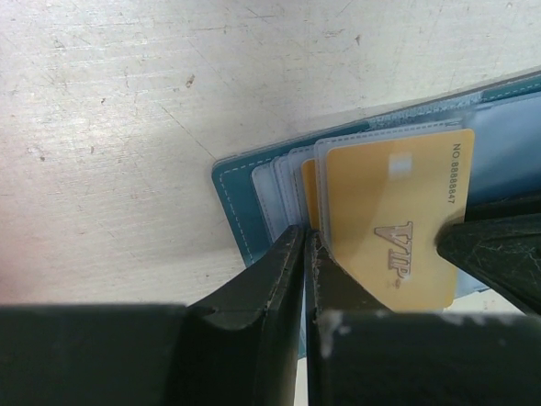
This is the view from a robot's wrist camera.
Q1. Someone sharing the camera's viewpoint is told to glance toward the card holder located at x=527, y=130. With 12 o'clock straight ahead, should they glance nearer 3 o'clock or 9 o'clock?
[A] 9 o'clock
[B] 3 o'clock
A1. B

Q2. Scanning this image right to left, as in Arabic, would you reach the card holder located at x=527, y=130 after or before the centre?
[A] before
[B] after
A2. A

